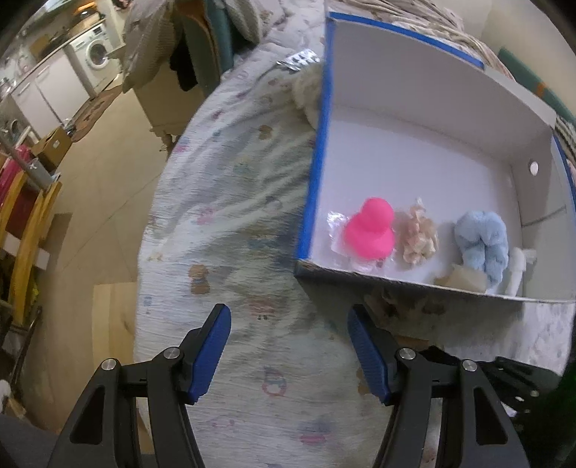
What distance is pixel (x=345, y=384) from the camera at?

Looks like 16.1 centimetres.

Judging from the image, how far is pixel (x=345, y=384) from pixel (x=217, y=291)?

It's about 13.9 centimetres.

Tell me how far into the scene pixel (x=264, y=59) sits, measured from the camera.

About 35.9 centimetres from the camera.

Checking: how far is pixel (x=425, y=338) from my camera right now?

Its depth is about 17.6 centimetres.

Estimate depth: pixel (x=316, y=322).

I'd estimate 18.5 centimetres.

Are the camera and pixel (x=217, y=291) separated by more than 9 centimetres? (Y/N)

Y.

